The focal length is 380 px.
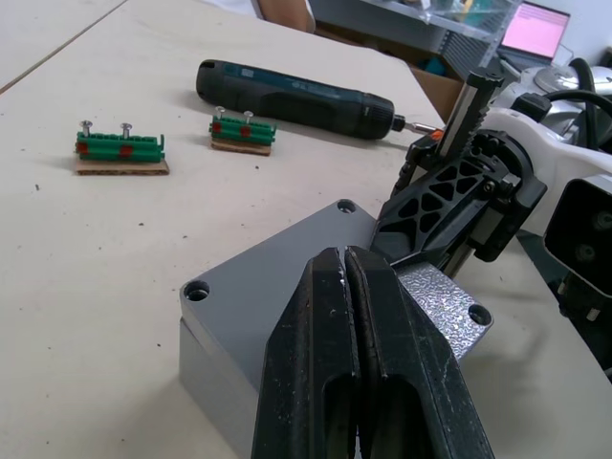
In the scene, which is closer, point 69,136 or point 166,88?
point 69,136

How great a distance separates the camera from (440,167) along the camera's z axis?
16.3 centimetres

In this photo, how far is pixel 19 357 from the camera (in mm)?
137

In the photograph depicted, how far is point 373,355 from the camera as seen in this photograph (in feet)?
0.199

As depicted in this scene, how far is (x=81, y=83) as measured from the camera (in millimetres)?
283

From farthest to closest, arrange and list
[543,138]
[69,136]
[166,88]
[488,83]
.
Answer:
[166,88], [69,136], [543,138], [488,83]

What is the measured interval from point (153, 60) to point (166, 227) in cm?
22.1

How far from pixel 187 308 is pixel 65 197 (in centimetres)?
13.6

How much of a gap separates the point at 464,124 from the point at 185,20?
0.420 metres

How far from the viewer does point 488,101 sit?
0.158m

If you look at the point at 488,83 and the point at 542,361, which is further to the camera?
the point at 542,361

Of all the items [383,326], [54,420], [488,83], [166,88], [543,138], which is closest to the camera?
[383,326]

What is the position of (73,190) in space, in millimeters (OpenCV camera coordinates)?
(-127, -20, 204)

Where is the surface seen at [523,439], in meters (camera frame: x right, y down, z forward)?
(0.099, 0.097, 0.170)

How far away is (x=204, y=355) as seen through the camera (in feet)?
0.391

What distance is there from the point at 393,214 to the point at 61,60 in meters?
0.309

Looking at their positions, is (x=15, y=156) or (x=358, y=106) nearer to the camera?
(x=15, y=156)

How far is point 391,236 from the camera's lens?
0.136m

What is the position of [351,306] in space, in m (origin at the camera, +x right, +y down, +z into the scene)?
(0.008, 0.015, 0.070)

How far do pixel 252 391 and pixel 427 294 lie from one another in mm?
63

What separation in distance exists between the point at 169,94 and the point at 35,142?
0.116m

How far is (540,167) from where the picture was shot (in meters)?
0.181

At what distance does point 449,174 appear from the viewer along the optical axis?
163 mm
